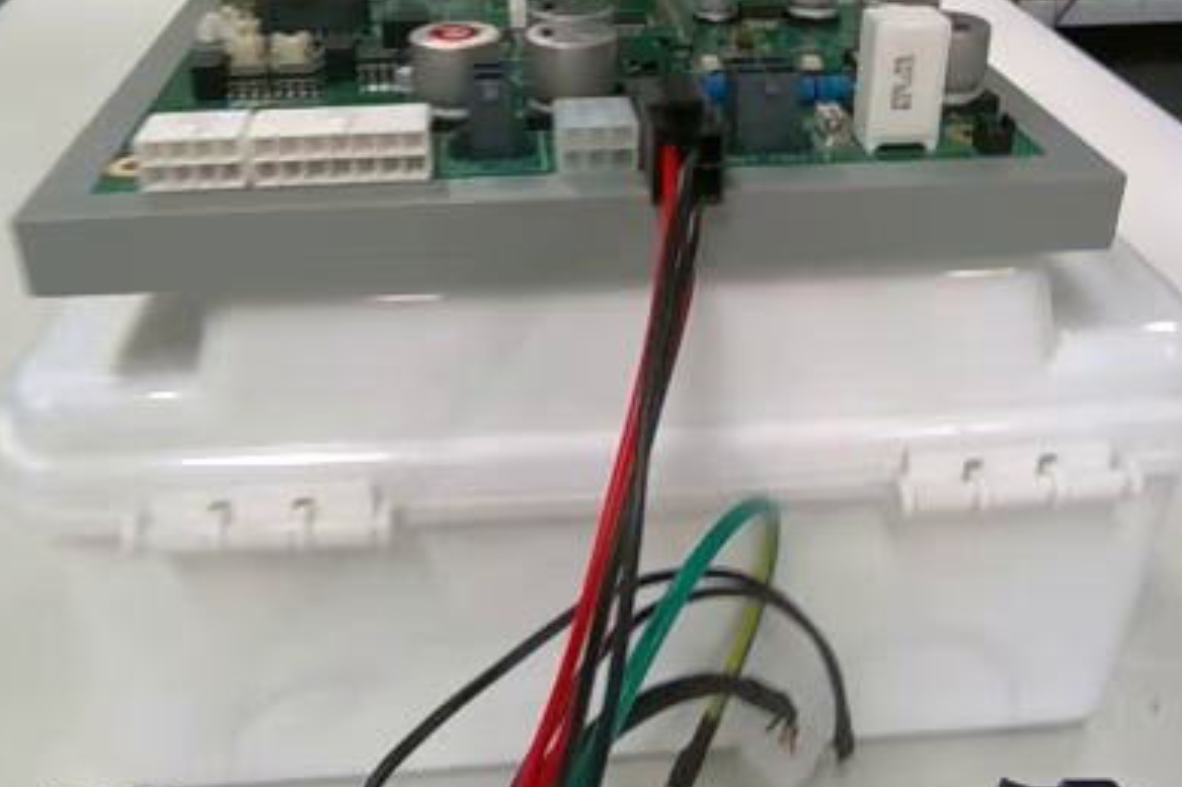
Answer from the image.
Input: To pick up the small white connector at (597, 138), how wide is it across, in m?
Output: 0.016 metres
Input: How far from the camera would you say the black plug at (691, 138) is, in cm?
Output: 21.2 centimetres
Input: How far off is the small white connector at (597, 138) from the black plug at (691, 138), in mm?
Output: 18 millimetres
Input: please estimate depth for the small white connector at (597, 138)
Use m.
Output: 0.218 metres
